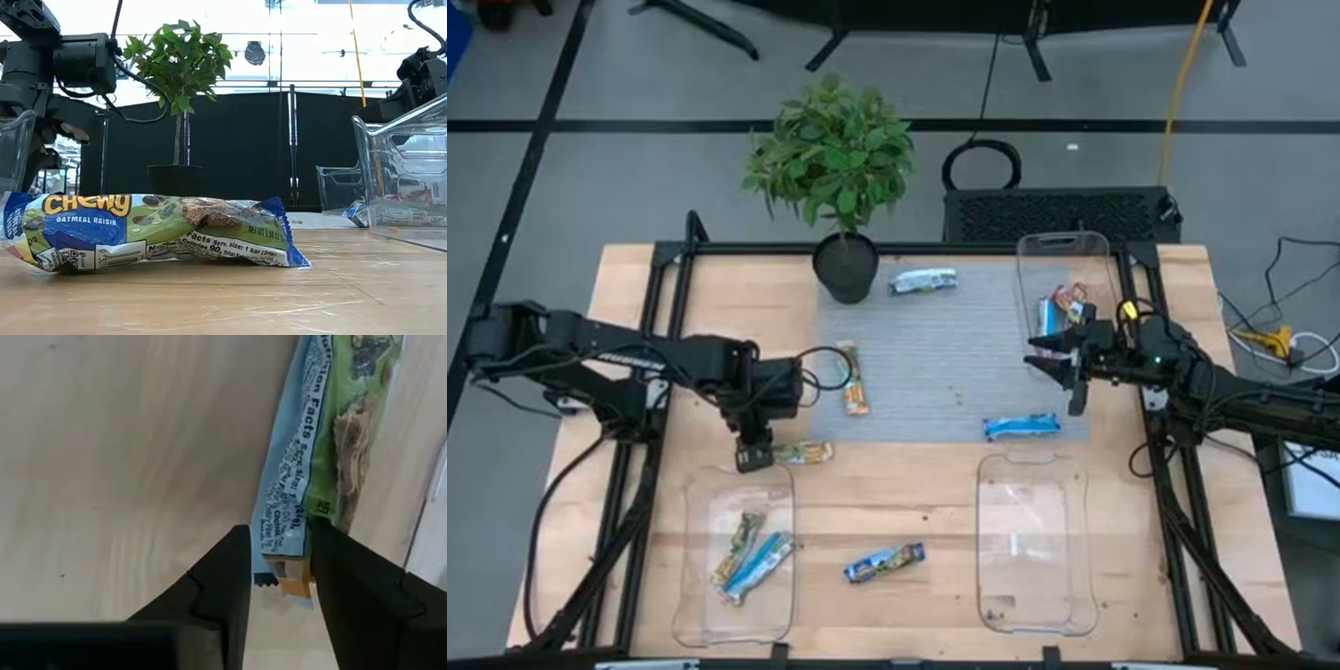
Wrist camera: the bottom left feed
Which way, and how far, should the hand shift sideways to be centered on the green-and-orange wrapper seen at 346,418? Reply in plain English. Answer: The TCP must translate sideways to align with the green-and-orange wrapper seen at 346,418, by 1.8 centimetres right.
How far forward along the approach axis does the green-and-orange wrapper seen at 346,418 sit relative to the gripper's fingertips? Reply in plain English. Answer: The forward offset of the green-and-orange wrapper seen at 346,418 from the gripper's fingertips along the gripper's pointing direction is 0.7 centimetres.
